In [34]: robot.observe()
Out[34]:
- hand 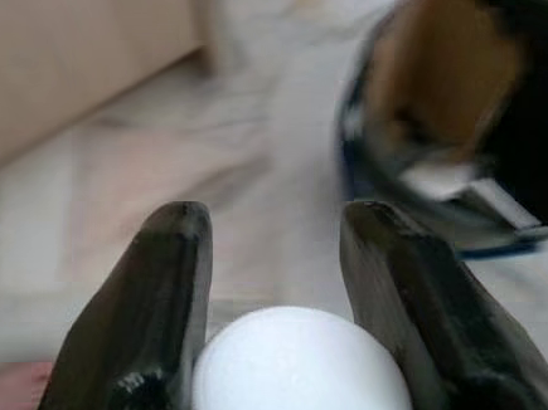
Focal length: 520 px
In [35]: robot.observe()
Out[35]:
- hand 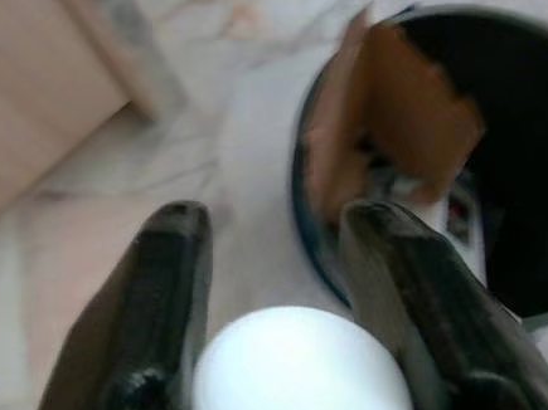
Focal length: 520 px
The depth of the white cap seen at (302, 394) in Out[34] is 6.3 cm.
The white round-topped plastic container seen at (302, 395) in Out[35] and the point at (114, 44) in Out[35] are 56.1 cm apart.
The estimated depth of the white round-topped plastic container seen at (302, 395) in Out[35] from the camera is 6.2 cm.
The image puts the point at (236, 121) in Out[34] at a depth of 82.7 cm.
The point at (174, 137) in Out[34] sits 81.2 cm from the camera.
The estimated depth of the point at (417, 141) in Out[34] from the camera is 75.7 cm.
